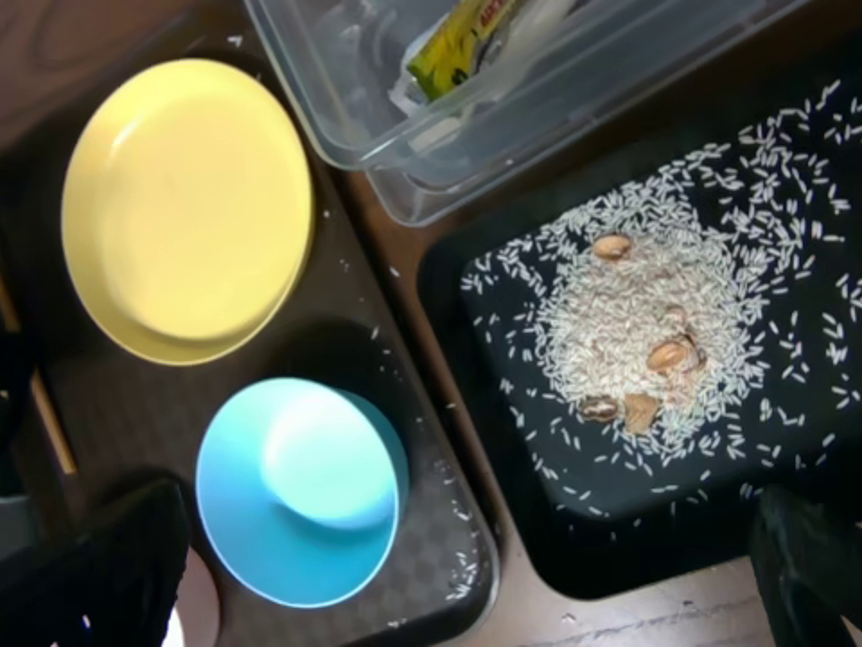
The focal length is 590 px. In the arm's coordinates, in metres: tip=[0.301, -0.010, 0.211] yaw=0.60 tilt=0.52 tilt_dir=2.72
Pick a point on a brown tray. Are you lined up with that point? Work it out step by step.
Brown tray: pixel (137, 407)
Where the gripper would land: (583, 394)
Offset right in the image ≈ -0.292 m
Offset up in the image ≈ -0.021 m
Image right, in the arm's axes = (cos(yaw), sin(yaw)) = (cos(0.60), sin(0.60)) = (0.825, 0.565)
Image up, in the arm's axes = (-sin(yaw), cos(yaw)) = (-0.565, 0.825)
Move = offset right × image right + offset up × image up = -0.292 × (0.825, 0.565) + (-0.021) × (-0.565, 0.825) = (-0.229, -0.182) m
Goal = tip + move = (0.301, -0.010) + (-0.229, -0.182) = (0.072, -0.192) m
Distance to move = √((-0.229)² + (-0.182)²) = 0.293 m
Lined up (within 0.02 m)? 0.293 ≥ 0.02, so no
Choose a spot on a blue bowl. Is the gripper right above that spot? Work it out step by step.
Blue bowl: pixel (300, 464)
Where the gripper would land: (583, 394)
Offset right in the image ≈ -0.166 m
Offset up in the image ≈ -0.048 m
Image right, in the arm's axes = (cos(yaw), sin(yaw)) = (cos(0.60), sin(0.60)) = (0.825, 0.565)
Image up, in the arm's axes = (-sin(yaw), cos(yaw)) = (-0.565, 0.825)
Move = offset right × image right + offset up × image up = -0.166 × (0.825, 0.565) + (-0.048) × (-0.565, 0.825) = (-0.110, -0.133) m
Goal = tip + move = (0.301, -0.010) + (-0.110, -0.133) = (0.191, -0.143) m
Distance to move = √((-0.110)² + (-0.133)²) = 0.173 m
Lined up (within 0.02 m)? 0.173 ≥ 0.02, so no
